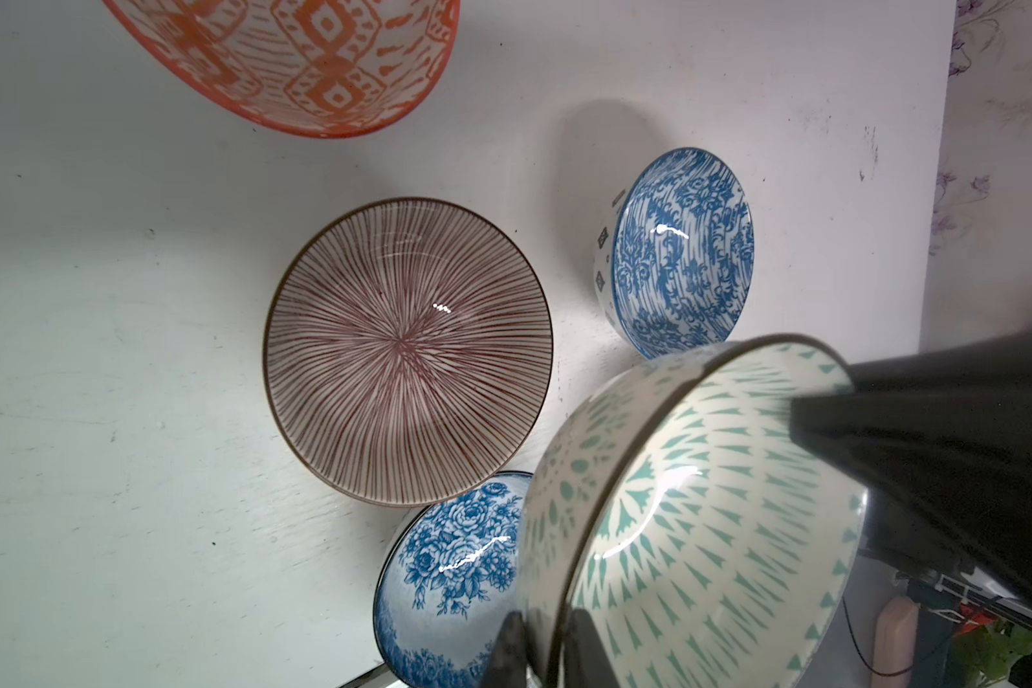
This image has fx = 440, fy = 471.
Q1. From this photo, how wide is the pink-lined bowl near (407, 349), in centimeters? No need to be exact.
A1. Around 11 cm across.

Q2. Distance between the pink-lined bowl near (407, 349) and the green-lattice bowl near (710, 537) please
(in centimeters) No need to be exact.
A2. Around 15 cm, point to point.

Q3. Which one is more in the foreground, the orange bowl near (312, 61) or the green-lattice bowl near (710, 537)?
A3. I'd say the green-lattice bowl.

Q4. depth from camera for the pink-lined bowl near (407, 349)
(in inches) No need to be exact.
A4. It's 8 in away.

